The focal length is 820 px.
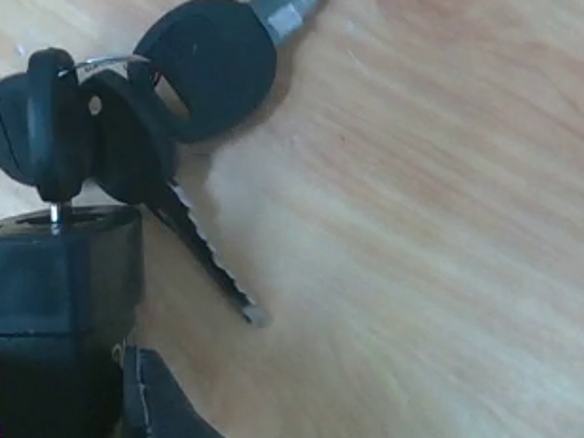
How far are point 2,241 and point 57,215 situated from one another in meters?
0.01

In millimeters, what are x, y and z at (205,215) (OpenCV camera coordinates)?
(-19, -1, 180)

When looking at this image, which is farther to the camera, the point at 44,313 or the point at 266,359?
the point at 266,359

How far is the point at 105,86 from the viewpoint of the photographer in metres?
0.15

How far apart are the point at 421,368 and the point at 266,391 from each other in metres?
0.03

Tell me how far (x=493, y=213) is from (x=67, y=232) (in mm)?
86

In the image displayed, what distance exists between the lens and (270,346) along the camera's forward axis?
179mm

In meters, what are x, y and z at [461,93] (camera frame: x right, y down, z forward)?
(0.031, -0.024, 0.173)

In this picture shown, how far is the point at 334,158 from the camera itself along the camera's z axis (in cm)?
17.7

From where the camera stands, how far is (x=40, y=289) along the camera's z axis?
0.13 metres

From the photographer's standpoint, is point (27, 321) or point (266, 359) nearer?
point (27, 321)

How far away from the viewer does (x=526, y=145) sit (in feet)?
0.56

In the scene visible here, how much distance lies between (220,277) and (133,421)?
0.07 metres

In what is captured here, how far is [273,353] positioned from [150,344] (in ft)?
0.09

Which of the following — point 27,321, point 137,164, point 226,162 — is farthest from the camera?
point 226,162

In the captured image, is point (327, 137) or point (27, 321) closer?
point (27, 321)

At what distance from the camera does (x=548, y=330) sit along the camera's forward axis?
17.2 cm

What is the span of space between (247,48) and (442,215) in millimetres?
51

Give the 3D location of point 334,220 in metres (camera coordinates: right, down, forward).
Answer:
(0.008, 0.001, 0.177)

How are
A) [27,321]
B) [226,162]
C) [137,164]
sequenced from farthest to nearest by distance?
[226,162] > [137,164] > [27,321]

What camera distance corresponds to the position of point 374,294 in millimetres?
176

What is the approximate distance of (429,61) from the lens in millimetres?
174

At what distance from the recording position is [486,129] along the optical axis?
0.568 ft
